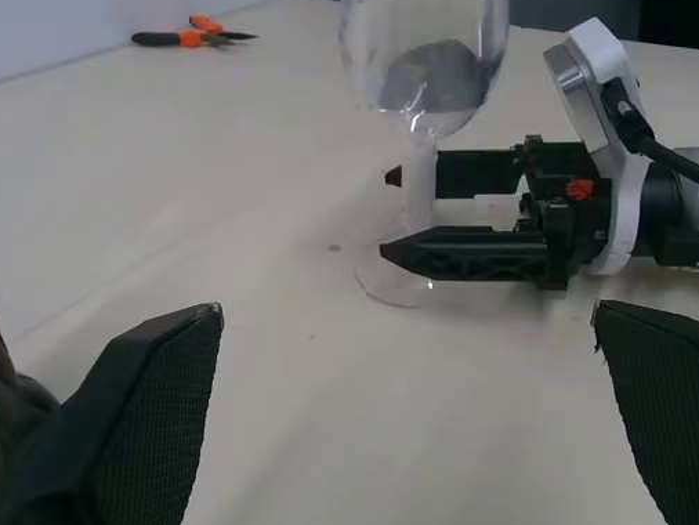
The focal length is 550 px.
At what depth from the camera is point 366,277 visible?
315 millimetres

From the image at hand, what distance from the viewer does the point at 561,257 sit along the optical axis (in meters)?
0.255

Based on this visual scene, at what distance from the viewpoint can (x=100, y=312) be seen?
0.298 m

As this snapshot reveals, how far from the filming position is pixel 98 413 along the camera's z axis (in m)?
0.064

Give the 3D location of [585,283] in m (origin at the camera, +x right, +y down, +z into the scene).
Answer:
(0.134, 0.012, 0.303)

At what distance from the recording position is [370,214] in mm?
365

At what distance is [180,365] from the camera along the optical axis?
82 millimetres

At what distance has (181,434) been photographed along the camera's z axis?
0.266 ft

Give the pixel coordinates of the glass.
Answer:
[424, 18]

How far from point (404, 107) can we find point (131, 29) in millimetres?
576

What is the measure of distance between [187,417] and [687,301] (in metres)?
0.292

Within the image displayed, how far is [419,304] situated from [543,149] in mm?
106

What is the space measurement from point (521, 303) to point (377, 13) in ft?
0.547

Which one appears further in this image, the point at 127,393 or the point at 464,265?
the point at 464,265

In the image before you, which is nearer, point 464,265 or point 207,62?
point 464,265

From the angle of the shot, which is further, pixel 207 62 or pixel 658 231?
pixel 207 62

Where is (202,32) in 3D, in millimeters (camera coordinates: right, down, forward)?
(-181, -283, 672)

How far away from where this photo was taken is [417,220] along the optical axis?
291 millimetres
